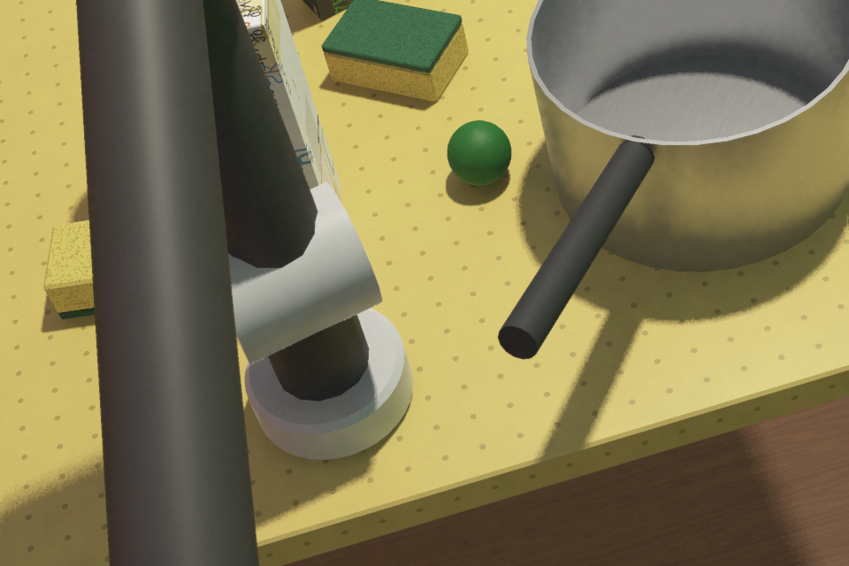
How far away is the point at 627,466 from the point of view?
6.467 feet

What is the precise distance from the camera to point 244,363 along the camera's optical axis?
3.265ft

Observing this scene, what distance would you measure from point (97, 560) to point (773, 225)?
0.446 meters

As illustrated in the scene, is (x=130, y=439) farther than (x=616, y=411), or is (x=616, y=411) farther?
(x=616, y=411)

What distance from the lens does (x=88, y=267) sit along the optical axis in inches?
40.38

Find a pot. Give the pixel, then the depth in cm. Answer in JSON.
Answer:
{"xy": [684, 97], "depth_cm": 106.7}

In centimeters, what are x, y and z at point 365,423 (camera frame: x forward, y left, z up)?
(91.5, 3.4, -8.1)

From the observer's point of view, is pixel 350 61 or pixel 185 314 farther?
pixel 350 61

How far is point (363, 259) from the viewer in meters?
0.847

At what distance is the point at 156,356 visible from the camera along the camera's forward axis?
61.4cm

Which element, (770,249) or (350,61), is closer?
(770,249)

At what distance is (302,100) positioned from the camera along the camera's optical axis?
3.197 ft

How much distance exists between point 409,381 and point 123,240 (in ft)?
1.097

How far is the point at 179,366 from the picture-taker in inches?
24.15

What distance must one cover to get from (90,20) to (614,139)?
1.095ft

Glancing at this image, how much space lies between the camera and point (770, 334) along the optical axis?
0.935 meters

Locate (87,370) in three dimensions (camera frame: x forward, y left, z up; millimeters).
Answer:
(1015, 217, -56)

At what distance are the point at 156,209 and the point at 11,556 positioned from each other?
37.5 centimetres
